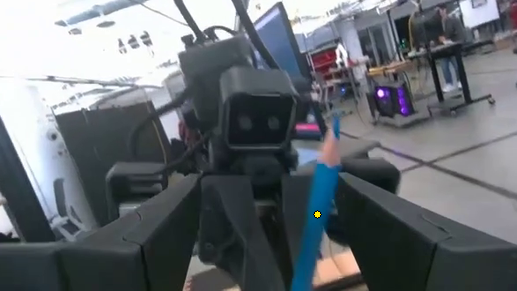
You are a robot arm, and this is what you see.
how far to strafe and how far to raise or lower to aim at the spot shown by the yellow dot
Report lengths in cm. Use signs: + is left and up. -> (-1.6, -0.5)
